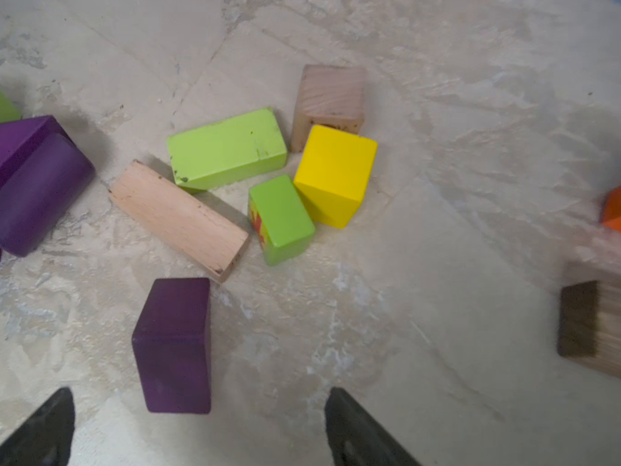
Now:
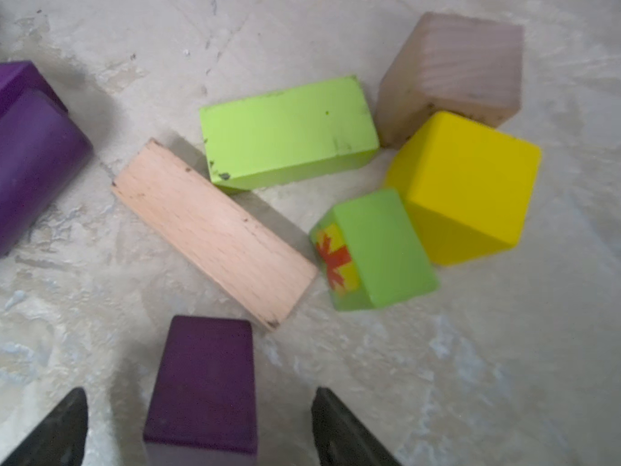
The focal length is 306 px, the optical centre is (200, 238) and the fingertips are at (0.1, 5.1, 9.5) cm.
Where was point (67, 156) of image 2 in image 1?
[77, 175]
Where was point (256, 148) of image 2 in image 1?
[205, 159]
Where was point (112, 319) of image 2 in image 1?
[112, 286]
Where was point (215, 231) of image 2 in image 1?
[179, 216]
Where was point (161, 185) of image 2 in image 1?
[141, 189]
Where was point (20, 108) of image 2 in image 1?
[45, 145]
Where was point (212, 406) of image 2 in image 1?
[176, 320]
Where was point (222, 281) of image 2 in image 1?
[185, 247]
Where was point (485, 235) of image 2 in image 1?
[344, 197]
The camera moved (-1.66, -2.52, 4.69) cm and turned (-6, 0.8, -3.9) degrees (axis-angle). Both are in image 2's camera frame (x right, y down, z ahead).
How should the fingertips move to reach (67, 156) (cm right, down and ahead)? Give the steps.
Same point in image 1: (77, 175)
Lens distortion: small
Corrected for the turn = (77, 175) rotated by (6, -0.8, 3.9) degrees = (74, 132)
Shift in y = 132 - 156 = -24 px
Pixels from centre = 132 - 238 = -106 px
Depth = (focal length * move down - pixels from centre * move ahead) / shift = (306 * (-2.52) - (-106) * 4.69) / (-24) = (-771.12 - (-497.14)) / (-24) = -273.98 / (-24) = 11.4 cm
Right of the camera ~ -5.0 cm
Down from the camera ~ -2.8 cm
Offset = (right, down, depth) - fingertips = (-5.0, -2.8, 11.4) - (0.1, 5.1, 9.5) = (-5.1, -7.9, 1.9) cm
If I closed now, would that point be between the fingertips? no
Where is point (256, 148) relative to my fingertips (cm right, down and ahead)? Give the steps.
Same point in image 1: (205, 159)
Lens distortion: small
Corrected for the turn = (205, 159) rotated by (6, -0.8, 3.9) degrees = (207, 124)
Shift in x = 207 - 256 = -49 px
Pixels from centre = 207 - 200 = 7 px
Depth = (focal length * move right - pixels from centre * move ahead) / shift = (306 * (-1.66) - 7 * 4.69) / (-49) = (-507.96 - 32.83) / (-49) = -540.79 / (-49) = 11.0 cm
Right of the camera ~ 2.0 cm
Down from the camera ~ -3.0 cm
Offset = (right, down, depth) - fingertips = (2.0, -3.0, 11.0) - (0.1, 5.1, 9.5) = (1.9, -8.1, 1.5) cm
If I closed now, would that point be between the fingertips? no
